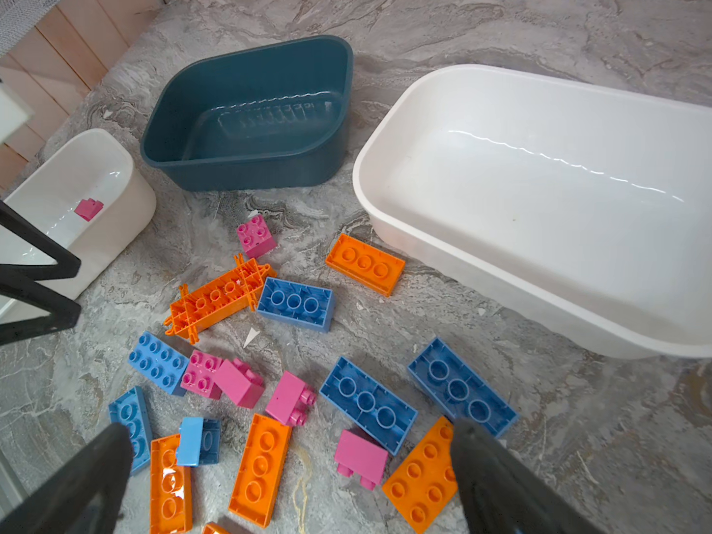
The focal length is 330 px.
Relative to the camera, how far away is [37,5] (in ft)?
1.296

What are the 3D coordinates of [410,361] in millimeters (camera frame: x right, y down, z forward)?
(39, 69, 279)

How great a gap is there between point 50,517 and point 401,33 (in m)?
0.522

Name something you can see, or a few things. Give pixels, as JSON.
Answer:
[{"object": "single pink brick", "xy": [88, 209]}]

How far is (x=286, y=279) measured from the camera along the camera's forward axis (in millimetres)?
321

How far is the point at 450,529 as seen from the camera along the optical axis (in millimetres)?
237

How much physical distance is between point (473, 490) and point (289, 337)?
8.72 inches

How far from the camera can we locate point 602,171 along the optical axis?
0.316 m

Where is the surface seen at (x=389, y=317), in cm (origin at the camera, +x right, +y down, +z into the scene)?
(2.4, 4.0, 29.5)

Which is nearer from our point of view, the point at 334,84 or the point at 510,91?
the point at 510,91

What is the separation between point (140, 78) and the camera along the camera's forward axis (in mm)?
511

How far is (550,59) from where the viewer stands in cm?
38.6

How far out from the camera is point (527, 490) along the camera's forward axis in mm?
79

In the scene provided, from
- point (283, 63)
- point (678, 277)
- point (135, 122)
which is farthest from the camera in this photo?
point (135, 122)

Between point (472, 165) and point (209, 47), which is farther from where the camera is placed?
point (209, 47)

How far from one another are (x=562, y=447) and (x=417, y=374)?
0.094 m

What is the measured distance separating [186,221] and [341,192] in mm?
189

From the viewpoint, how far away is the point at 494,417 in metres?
0.246
